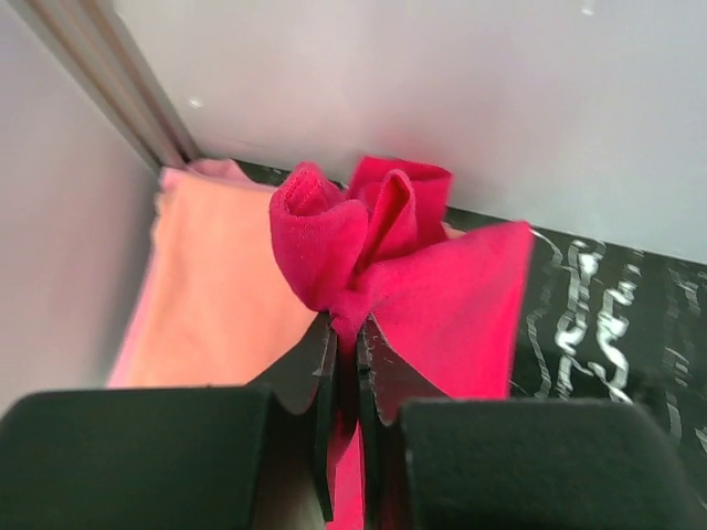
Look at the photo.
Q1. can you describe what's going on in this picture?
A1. a dark two-fingered gripper is pinching a bunched-up piece of bright pinkish-red fabric. a peach-orange piece of cloth lies next to it, on a black surface with white veins. plain pale grey panels rise up behind and to the left.

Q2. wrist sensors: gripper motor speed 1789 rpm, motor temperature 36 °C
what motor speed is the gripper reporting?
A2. the gripper motor speed reads 1789 rpm.

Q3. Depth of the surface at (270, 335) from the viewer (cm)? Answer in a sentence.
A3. The picture puts the surface at (270, 335) at a depth of 30.5 cm.

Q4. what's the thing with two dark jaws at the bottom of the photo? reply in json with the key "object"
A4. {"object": "gripper"}

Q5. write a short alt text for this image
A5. a gripper pinches bright pinkish-red cloth beside a peach-coloured cloth on a black marbled surface.

